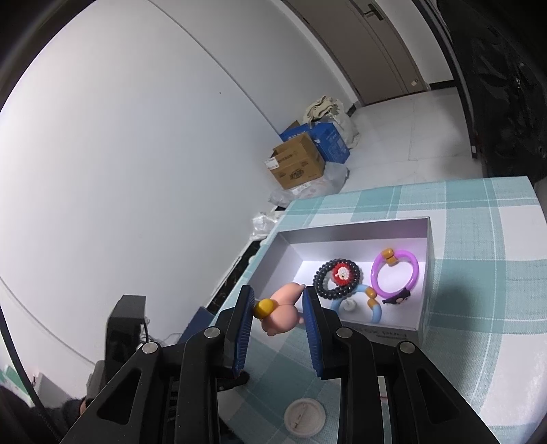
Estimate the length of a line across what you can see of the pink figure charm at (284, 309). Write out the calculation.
Actual span ≈ 2.2 cm
Edge pixels: (274, 292), (295, 326)
Apparent span = √((295 − 274)² + (326 − 292)²) = 40 px
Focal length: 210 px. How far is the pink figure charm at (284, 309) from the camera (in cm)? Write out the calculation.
Distance from the camera = focal length × actual span / apparent span = 210 × 2.2 / 40 = 11.6 cm
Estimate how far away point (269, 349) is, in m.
0.218
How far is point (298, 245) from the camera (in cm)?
26.6
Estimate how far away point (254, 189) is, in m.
1.173
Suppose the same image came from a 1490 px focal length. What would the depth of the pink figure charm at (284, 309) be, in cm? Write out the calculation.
Distance from the camera = focal length × actual span / apparent span = 1490 × 2.2 / 40 = 82.0 cm
